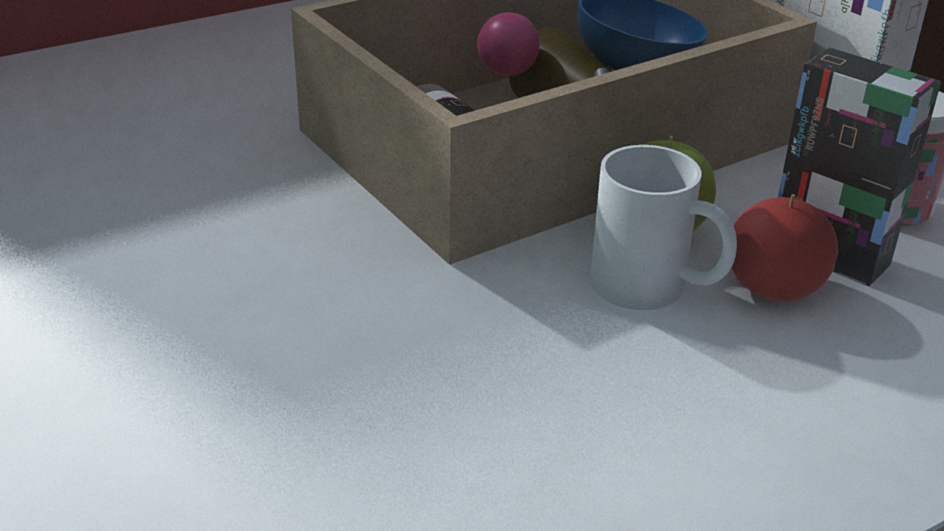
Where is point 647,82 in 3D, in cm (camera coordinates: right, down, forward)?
(14.0, -14.7, 91.9)

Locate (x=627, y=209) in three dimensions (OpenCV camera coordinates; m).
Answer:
(0.110, -0.039, 0.808)

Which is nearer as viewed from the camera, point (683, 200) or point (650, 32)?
point (683, 200)

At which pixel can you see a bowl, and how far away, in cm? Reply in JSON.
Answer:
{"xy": [639, 23], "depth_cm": 110.5}

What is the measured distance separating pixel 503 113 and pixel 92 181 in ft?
1.242

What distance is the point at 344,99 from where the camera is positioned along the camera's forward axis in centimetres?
96.7

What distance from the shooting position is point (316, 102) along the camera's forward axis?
1.019 meters

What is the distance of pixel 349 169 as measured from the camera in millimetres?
1004

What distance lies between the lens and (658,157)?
0.854 m

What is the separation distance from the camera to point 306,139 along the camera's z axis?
1.058 metres

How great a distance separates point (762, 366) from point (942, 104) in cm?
28.7

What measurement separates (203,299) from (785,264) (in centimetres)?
42.5

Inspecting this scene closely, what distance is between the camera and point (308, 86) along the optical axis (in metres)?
1.024

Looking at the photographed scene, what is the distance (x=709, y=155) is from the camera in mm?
1011

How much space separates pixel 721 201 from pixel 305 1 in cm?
59.3

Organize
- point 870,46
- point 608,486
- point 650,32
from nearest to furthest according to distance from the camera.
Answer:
point 608,486 → point 870,46 → point 650,32

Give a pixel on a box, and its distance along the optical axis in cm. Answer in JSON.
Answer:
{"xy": [858, 153], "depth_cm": 83.9}

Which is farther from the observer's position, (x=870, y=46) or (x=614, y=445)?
(x=870, y=46)

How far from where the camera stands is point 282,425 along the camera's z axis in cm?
74.1
